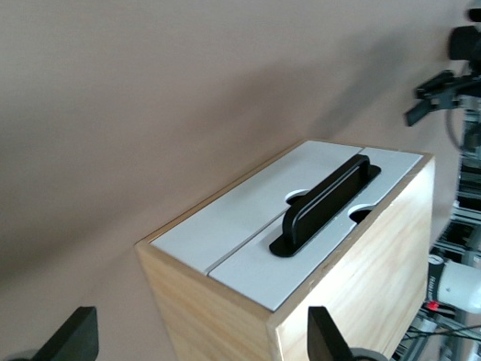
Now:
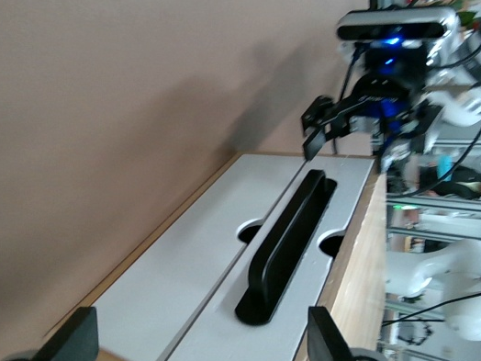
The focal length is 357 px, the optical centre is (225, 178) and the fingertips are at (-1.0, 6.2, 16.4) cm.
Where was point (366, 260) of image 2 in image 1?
[396, 237]
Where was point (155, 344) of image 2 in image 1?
[208, 258]
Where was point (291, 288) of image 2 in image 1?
[316, 238]
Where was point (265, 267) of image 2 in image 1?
[295, 219]
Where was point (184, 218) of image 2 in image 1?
[248, 183]
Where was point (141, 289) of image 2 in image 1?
[205, 225]
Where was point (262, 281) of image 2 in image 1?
[291, 228]
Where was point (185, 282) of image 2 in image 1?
[238, 224]
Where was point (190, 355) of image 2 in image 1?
[231, 268]
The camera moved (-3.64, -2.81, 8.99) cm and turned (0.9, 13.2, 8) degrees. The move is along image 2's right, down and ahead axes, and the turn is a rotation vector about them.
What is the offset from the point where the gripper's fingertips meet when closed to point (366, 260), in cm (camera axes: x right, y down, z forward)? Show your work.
Same point in image 1: (396, 237)
Lens distortion: small
Without the rotation = (396, 237) rotated by (-0.9, -13.2, -8) degrees = (310, 221)
Disparity in x = 310 - 366 = -56 px
Pixels from centre = 310 - 225 = 85 px
Depth = (focal length × move right - pixels from centre × move ahead) / disparity = (357 × (-3.64) - 85 × 8.99) / (-56) = (-1299.48 - 764.15) / (-56) = -2063.63 / (-56) = 36.9 cm
Right of the camera = (x - centre x) × depth / focal length = (366 - 225) × 36.9 / 357 = 14.6 cm
Down from the camera = (y - centre y) × depth / focal length = (260 - 178) × 36.9 / 357 = 8.5 cm
Offset = (right, down, depth) - fingertips = (14.6, 8.5, 36.9) - (-1.0, 6.2, 16.4) = (15.6, 2.3, 20.5) cm
Between the fingers? no
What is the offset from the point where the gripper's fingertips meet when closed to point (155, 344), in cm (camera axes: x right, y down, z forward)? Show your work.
Same point in image 1: (208, 258)
Lens distortion: small
Without the rotation = (208, 258) rotated by (-0.9, -13.2, -8) degrees = (136, 274)
Disparity in y = 274 - 344 = -70 px
Pixels from centre = 274 - 178 = 96 px
Depth = (focal length × move down - pixels from centre × move ahead) / disparity = (357 × (-2.81) - 96 × 8.99) / (-70) = (-1003.17 - 863.04) / (-70) = -1866.21 / (-70) = 26.7 cm
Right of the camera ≈ -5.3 cm
Down from the camera ≈ 12.5 cm
Offset = (right, down, depth) - fingertips = (-5.3, 12.5, 26.7) - (-1.0, 6.2, 16.4) = (-4.3, 6.3, 10.3) cm
Between the fingers? no
